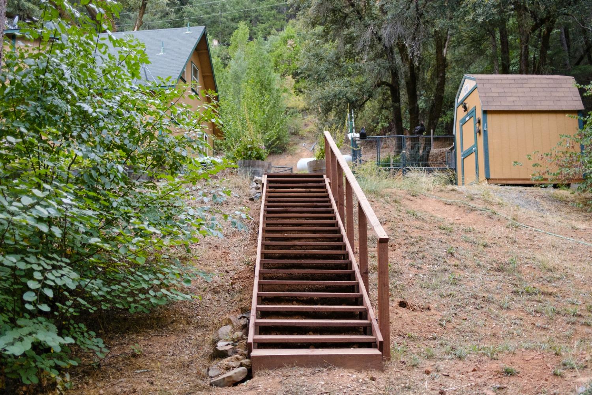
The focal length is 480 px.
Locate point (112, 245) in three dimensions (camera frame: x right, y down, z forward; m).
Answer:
(-1.41, 0.37, 3.71)

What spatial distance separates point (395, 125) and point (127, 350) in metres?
17.4

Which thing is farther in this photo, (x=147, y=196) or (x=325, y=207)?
(x=325, y=207)

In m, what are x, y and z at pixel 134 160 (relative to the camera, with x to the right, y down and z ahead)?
(-1.50, -0.34, 4.47)

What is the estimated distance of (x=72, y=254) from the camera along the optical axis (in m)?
3.74

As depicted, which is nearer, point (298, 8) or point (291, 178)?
point (291, 178)

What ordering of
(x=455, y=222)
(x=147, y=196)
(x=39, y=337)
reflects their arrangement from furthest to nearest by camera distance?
(x=455, y=222)
(x=147, y=196)
(x=39, y=337)

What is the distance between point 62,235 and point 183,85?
2026 millimetres

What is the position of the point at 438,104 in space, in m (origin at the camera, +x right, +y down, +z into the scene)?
(5.57, -3.64, 18.77)

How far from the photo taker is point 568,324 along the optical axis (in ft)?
16.4

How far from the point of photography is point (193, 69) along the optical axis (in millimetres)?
18234

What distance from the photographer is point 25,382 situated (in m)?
3.03

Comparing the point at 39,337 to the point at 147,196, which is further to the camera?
the point at 147,196

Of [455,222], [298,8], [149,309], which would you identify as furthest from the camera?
[298,8]

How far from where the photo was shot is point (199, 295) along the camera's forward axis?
567 centimetres

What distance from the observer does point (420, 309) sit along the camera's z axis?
5434 mm

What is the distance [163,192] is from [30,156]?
112 centimetres

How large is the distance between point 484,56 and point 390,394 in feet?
71.5

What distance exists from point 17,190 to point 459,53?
2286cm

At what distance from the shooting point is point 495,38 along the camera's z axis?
20.1 m

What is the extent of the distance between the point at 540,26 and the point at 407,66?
4581mm

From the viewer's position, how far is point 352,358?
393 centimetres

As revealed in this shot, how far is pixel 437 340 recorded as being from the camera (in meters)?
4.74
